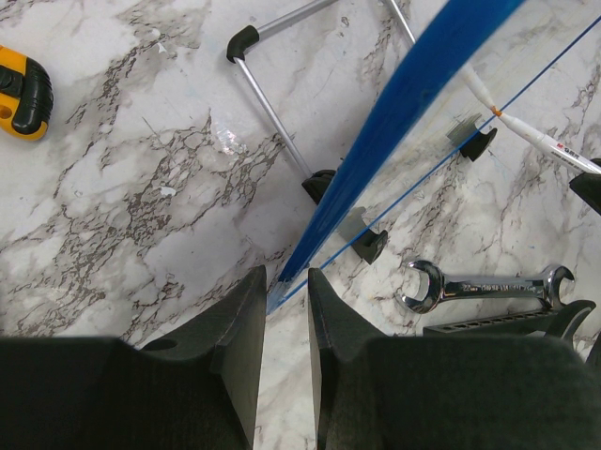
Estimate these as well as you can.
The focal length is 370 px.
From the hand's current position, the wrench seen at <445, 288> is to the right.
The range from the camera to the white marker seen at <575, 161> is 22.7 centimeters.
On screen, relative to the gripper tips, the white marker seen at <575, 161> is higher.
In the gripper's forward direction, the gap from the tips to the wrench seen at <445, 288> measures 7.2 centimeters.
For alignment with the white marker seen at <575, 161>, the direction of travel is right.
